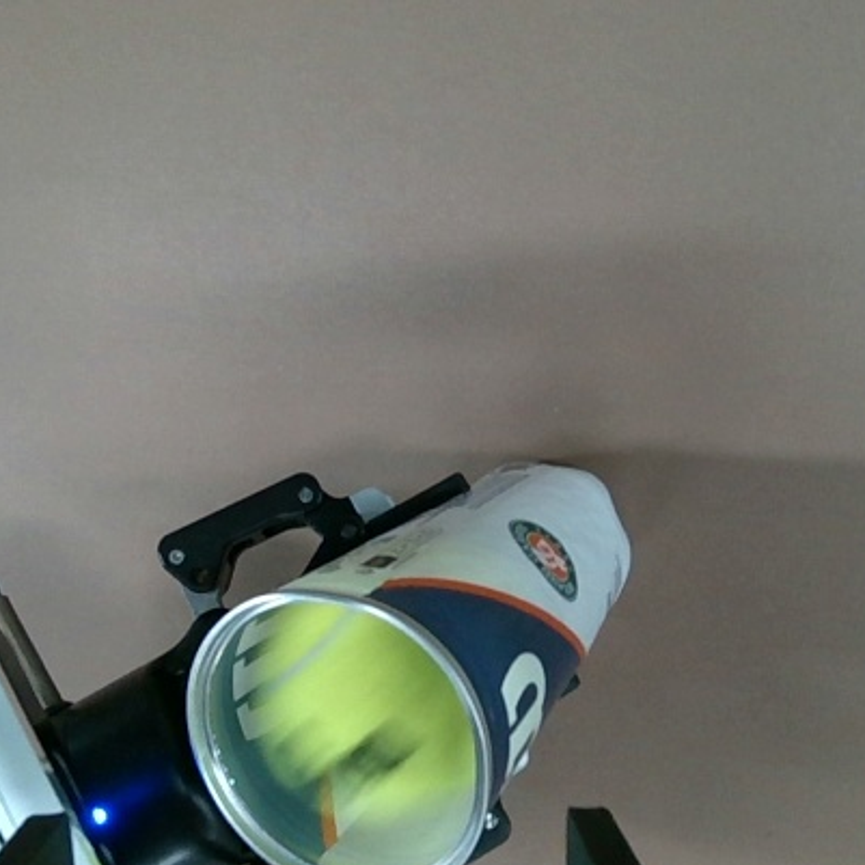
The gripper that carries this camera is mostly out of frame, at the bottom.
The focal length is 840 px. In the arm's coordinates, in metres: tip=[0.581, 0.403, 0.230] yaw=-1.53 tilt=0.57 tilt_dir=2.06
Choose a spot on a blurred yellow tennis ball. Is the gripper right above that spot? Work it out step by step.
Blurred yellow tennis ball: at (328, 732)
Where the gripper would land: (431, 703)
Offset right in the image ≈ -0.025 m
Offset up in the image ≈ -0.011 m
Image right, in the arm's axes = (cos(yaw), sin(yaw)) = (cos(-1.53), sin(-1.53)) = (0.041, -0.999)
Image up, in the arm's axes = (-sin(yaw), cos(yaw)) = (0.999, 0.041)
Move = offset right × image right + offset up × image up = -0.025 × (0.041, -0.999) + (-0.011) × (0.999, 0.041) = (-0.012, 0.025) m
New position = tip + move = (0.581, 0.403) + (-0.012, 0.025) = (0.569, 0.428) m
Length of the move = √((-0.012)² + 0.025²) = 0.028 m
Lined up (within 0.02 m)? 0.028 ≥ 0.02, so no
